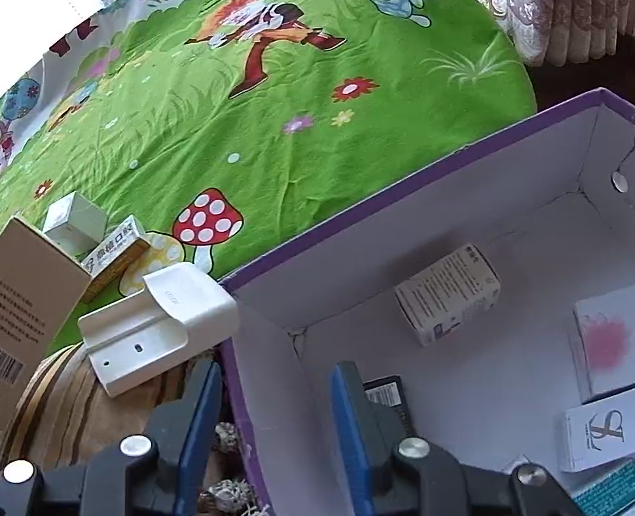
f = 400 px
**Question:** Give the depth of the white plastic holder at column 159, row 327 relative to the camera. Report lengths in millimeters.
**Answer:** ~195 mm

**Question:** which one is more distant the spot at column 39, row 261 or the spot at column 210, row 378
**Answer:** the spot at column 39, row 261

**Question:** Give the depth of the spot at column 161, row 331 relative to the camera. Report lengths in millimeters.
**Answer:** ~193 mm

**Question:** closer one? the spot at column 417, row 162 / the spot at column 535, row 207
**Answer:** the spot at column 417, row 162

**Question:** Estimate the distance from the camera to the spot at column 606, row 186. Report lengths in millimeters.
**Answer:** ~259 mm

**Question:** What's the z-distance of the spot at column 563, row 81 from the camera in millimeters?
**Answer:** ~879 mm

